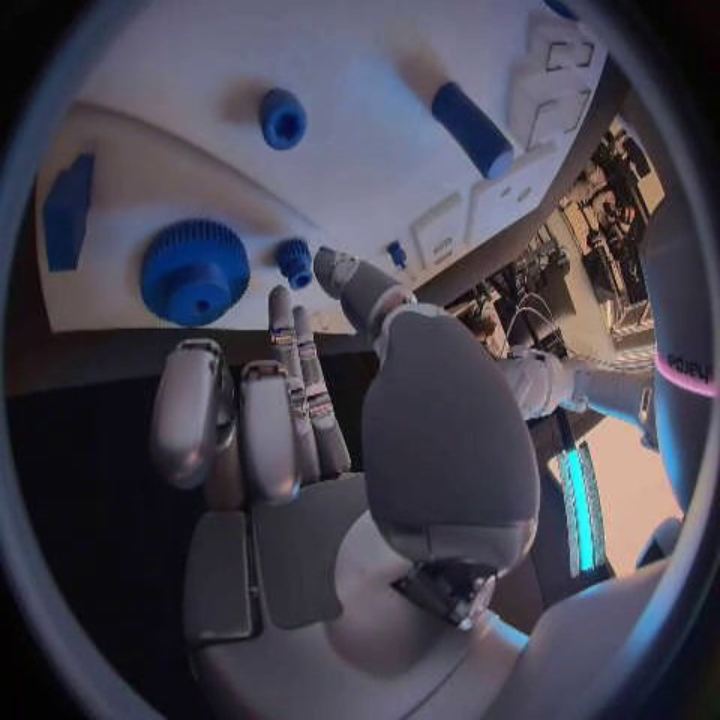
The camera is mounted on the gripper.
Prompt: Find the depth of the small blue knob located at (293, 260).
Response: Somewhere near 4.5 in.

Prompt: What's the z-distance of the blue gear located at (195, 270) from the camera?
Response: 3.0 in, roughly.

Prompt: In this picture, how far from the camera is the point at (419, 191)?
Response: Around 4.9 in.

